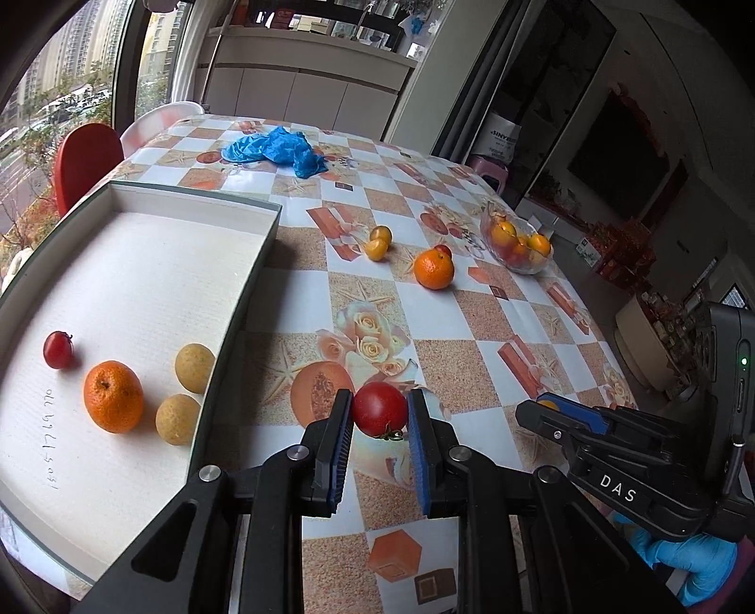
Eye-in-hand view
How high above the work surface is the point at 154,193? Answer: Measured up from the work surface, the point at 154,193 is at 3 centimeters.
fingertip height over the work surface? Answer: To bring its tips level with the work surface, the hand must descend 5 centimeters.
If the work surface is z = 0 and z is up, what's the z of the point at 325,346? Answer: Relative to the work surface, the height of the point at 325,346 is 0 centimeters.
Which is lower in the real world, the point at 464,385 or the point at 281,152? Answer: Of the point at 464,385 and the point at 281,152, the point at 464,385 is lower.
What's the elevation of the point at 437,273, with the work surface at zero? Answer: The point at 437,273 is 2 centimeters above the work surface.
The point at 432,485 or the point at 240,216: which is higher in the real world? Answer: Of the point at 432,485 and the point at 240,216, the point at 432,485 is higher.
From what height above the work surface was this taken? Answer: The lens's height over the work surface is 17 centimeters.
